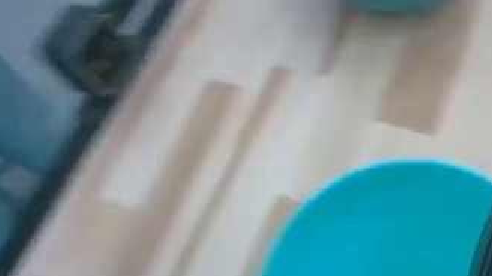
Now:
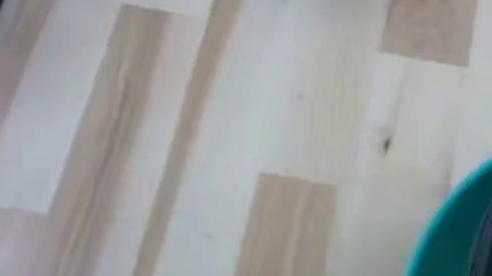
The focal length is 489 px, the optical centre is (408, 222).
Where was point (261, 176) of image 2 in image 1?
[278, 197]
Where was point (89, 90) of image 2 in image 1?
[175, 136]
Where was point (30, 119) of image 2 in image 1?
[136, 152]
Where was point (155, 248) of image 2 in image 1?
[199, 242]
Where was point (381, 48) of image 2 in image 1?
[376, 119]
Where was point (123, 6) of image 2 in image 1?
[206, 83]
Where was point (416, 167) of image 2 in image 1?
hidden
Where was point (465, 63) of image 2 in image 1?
[434, 133]
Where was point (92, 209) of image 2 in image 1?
[164, 213]
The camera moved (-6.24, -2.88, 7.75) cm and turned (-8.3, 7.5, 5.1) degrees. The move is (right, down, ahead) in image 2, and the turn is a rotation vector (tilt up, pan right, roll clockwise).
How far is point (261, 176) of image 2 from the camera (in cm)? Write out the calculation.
In image 1: (278, 197)
Lens distortion: small
With the camera's turn undone = (278, 197) rotated by (8.3, -7.5, -5.1) degrees = (199, 138)
Shift in x = 199 - 261 = -62 px
Pixels from centre = 199 - 408 = -209 px
Depth = (focal length * move right - pixels from centre * move ahead) / shift = (489 * (-6.24) - (-209) * 7.75) / (-62) = (-3051.36 - (-1619.75)) / (-62) = -1431.61 / (-62) = 23.1 cm
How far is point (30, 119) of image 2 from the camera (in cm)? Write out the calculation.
In image 1: (136, 152)
Lens distortion: too large to triangulate
Depth by eye: about 22.5 cm
